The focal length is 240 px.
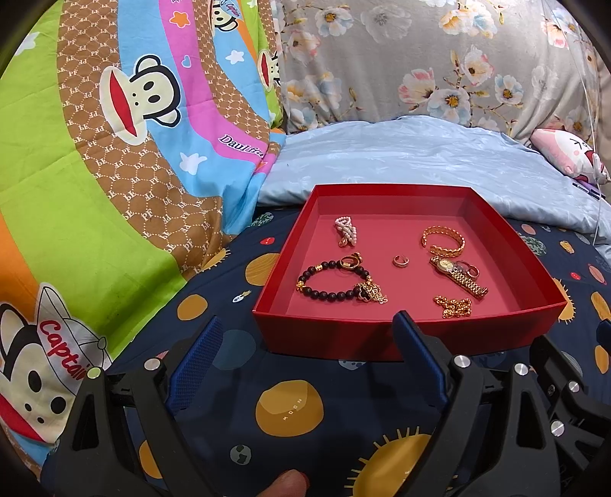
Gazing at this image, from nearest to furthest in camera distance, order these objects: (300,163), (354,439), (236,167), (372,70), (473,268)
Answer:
(354,439), (473,268), (236,167), (300,163), (372,70)

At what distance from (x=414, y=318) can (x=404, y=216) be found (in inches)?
7.19

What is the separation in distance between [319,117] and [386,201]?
2.989 ft

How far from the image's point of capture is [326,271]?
0.242 metres

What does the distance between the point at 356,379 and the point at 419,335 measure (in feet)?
0.265

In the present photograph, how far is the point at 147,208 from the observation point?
10.16 inches

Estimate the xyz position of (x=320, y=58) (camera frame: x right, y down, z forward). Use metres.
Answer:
(0.066, -0.849, 0.795)

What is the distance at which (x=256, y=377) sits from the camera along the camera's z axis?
0.494 feet

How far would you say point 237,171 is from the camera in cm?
38.7

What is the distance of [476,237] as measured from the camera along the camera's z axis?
0.255 metres

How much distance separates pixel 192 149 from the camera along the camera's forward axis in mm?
400

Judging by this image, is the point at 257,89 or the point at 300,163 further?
the point at 257,89

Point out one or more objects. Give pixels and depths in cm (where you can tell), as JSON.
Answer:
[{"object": "red box", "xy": [362, 332], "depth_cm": 13.1}, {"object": "dark bead bracelet", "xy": [328, 283]}]

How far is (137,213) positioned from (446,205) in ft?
1.406

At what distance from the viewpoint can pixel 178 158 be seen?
35.9cm

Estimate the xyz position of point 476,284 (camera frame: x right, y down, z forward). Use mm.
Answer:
(167, 35, 184)

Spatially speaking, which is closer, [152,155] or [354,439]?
[354,439]

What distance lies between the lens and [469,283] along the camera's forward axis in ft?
0.616
